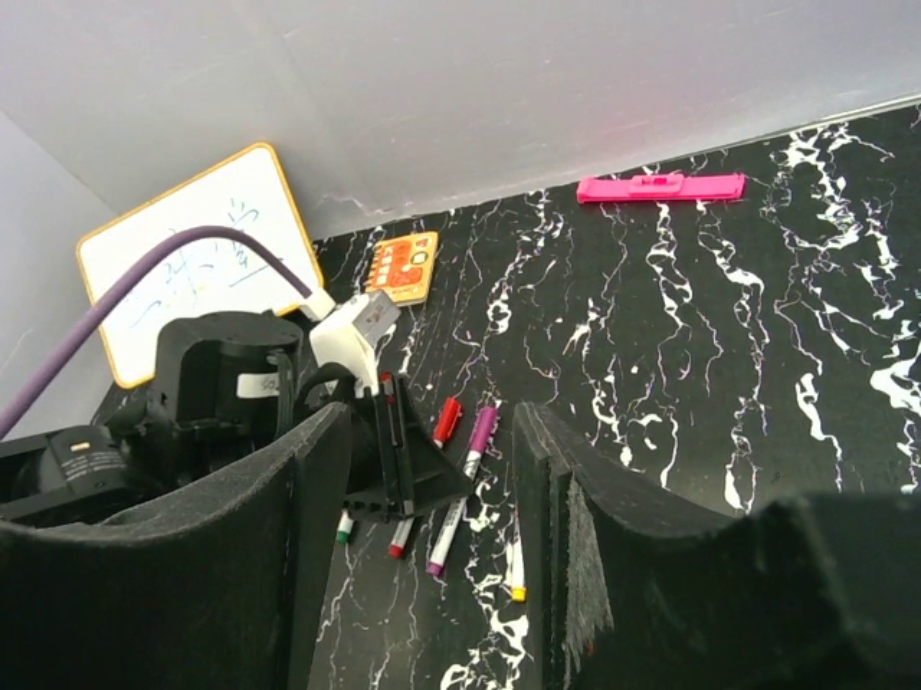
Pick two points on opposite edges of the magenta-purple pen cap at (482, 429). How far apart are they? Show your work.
Actual size: about 3.9 cm
Endpoints: (476, 452), (489, 407)
Size in the image = sqrt((489 - 476)^2 + (452 - 407)^2) = 47 px
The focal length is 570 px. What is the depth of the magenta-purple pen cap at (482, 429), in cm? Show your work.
Distance = focal length * actual size / size in the image = 570 * 3.9 / 47 = 47.3 cm
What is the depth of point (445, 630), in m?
0.398
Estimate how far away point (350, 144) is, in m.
0.668
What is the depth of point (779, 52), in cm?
50.9
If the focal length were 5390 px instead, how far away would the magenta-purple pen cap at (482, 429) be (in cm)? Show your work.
Distance = focal length * actual size / size in the image = 5390 * 3.9 / 47 = 447.3 cm
